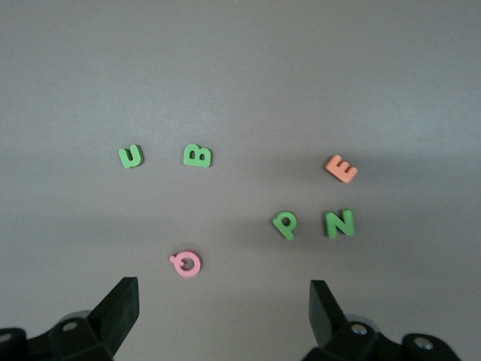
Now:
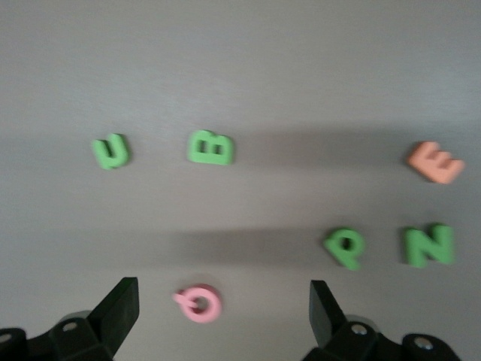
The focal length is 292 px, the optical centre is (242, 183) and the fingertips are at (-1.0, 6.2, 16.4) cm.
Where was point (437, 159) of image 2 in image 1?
[342, 166]
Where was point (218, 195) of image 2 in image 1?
[201, 188]
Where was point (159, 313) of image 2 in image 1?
[158, 271]
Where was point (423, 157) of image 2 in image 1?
[334, 165]
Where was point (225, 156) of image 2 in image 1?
[206, 161]
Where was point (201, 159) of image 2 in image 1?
[191, 163]
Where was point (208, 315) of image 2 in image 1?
[192, 272]
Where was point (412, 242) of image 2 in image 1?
[328, 221]
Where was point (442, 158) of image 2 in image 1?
[344, 166]
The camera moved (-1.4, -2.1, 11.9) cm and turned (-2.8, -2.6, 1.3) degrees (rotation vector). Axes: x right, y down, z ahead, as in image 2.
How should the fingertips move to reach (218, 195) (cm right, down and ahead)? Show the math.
Match in image 1: (201, 188)
Lens distortion: small, but the parallax is too slight for a reliable depth
Estimated depth ≈ 23.5 cm
Right of the camera = (x − centre x) × depth ÷ focal length = (218 − 242) × 23.5 ÷ 292 = -1.9 cm
Down from the camera = (y − centre y) × depth ÷ focal length = (195 − 183) × 23.5 ÷ 292 = 1.0 cm
From the fingertips = (right, down, depth) − fingertips = (-1.9, 1.0, 23.5) − (-1.0, 6.2, 16.4) = (-0.9, -5.2, 7.1) cm
Between the fingers? no
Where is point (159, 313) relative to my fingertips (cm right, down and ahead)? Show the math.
Match in image 1: (158, 271)
Lens distortion: small
With the camera's turn undone = (158, 271) rotated by (2.8, 2.6, -1.3) degrees = (175, 256)
Shift in y = 256 − 313 = -57 px
Pixels from centre = 256 − 183 = 73 px
Depth = (focal length × move down − pixels from centre × move ahead) ÷ shift = (292 × (-2.1) − 73 × 11.9) ÷ (-57) = (-613.2 − 868.7) ÷ (-57) = -1481.9 ÷ (-57) = 26.0 cm
Right of the camera = (x − centre x) × depth ÷ focal length = (159 − 242) × 26.0 ÷ 292 = -7.4 cm
Down from the camera = (y − centre y) × depth ÷ focal length = (313 − 183) × 26.0 ÷ 292 = 11.6 cm
From the fingertips = (right, down, depth) − fingertips = (-7.4, 11.6, 26.0) − (-1.0, 6.2, 16.4) = (-6.4, 5.4, 9.6) cm
Between the fingers? no
